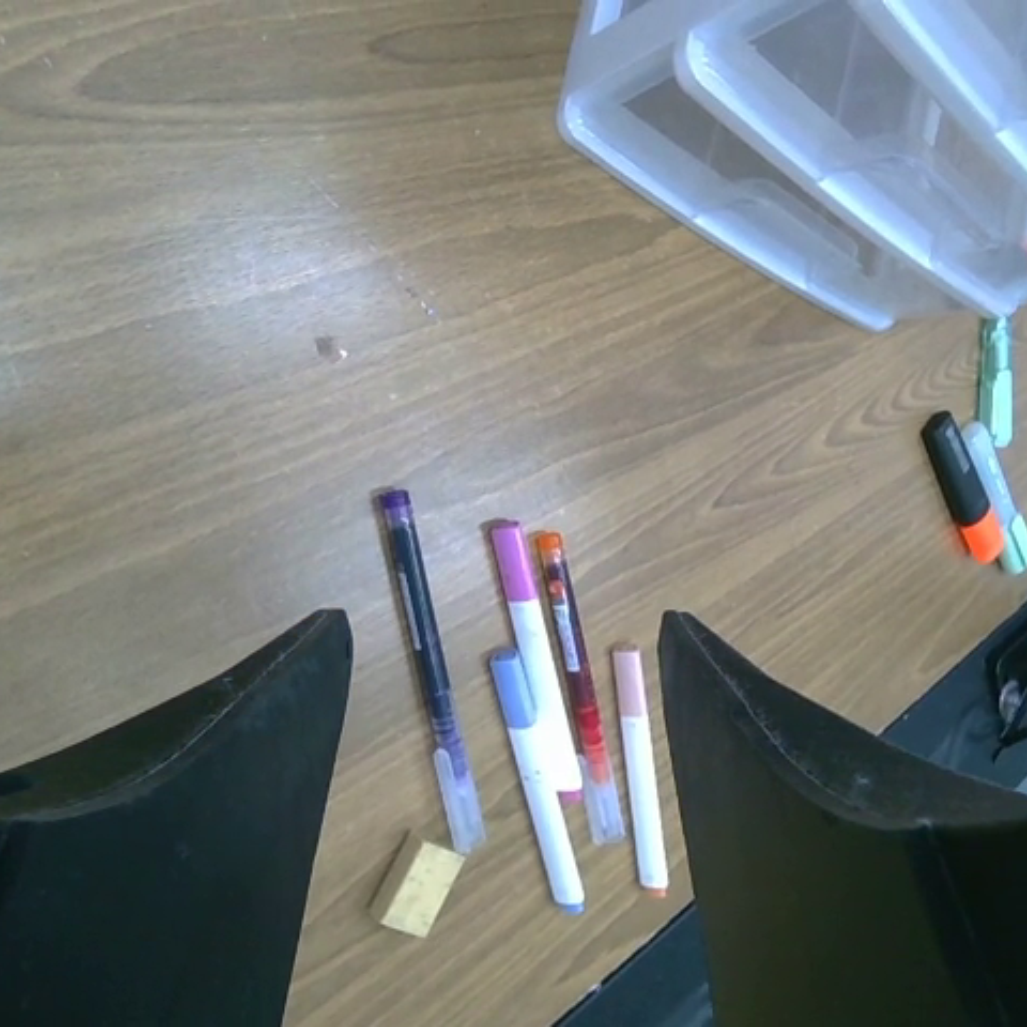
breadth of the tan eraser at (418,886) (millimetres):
25
